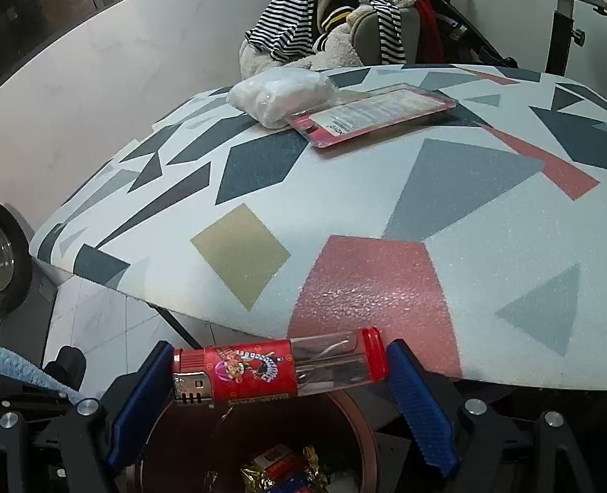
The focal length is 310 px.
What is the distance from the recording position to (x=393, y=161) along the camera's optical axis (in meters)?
0.228

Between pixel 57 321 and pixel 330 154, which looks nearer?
pixel 330 154

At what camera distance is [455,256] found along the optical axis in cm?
14.6

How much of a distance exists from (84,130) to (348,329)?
131.4 centimetres

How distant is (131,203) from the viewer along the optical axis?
315 millimetres

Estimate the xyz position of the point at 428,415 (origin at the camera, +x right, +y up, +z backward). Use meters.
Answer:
(0.037, -0.048, -0.074)

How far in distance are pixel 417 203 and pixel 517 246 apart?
0.069m

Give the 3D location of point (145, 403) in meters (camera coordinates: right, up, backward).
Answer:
(-0.048, -0.048, -0.076)

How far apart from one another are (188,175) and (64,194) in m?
1.164

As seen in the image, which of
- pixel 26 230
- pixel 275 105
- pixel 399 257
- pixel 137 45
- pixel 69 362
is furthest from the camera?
pixel 26 230

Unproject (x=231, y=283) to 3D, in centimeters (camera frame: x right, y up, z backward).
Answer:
(-4.2, -2.2, -17.6)

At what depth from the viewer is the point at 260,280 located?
17.2cm

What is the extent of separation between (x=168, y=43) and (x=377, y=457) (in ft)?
4.381

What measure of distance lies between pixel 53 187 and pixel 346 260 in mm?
1396

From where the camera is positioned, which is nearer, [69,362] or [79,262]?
[79,262]

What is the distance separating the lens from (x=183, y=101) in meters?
1.081

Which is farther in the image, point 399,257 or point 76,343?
point 76,343

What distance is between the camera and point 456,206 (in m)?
0.173

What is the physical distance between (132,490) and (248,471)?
0.209 meters

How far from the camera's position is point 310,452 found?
0.399m

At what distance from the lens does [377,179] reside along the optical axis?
21.5cm

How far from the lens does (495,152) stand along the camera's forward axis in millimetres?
207

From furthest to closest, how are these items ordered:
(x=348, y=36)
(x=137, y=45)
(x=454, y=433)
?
(x=137, y=45) > (x=348, y=36) > (x=454, y=433)
